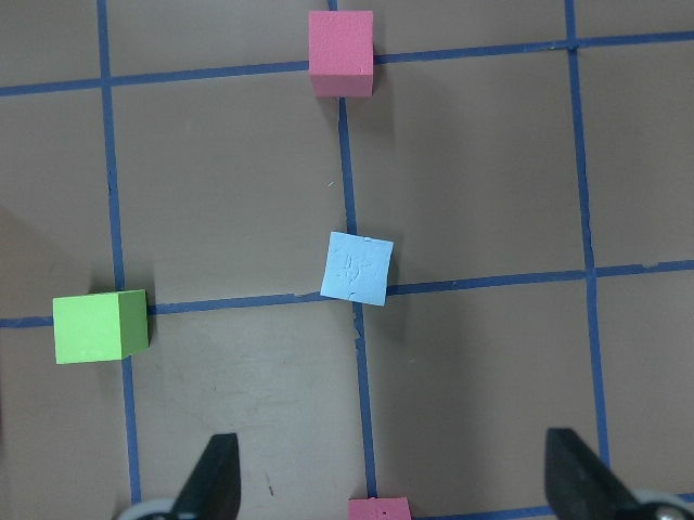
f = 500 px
In camera coordinates, pixel (655, 245) has a depth of 51.2 cm.
The estimated distance from pixel (33, 452) to pixel (207, 22) is 47.4 cm.
The camera sees pixel (33, 452) at a depth of 50.9 cm.
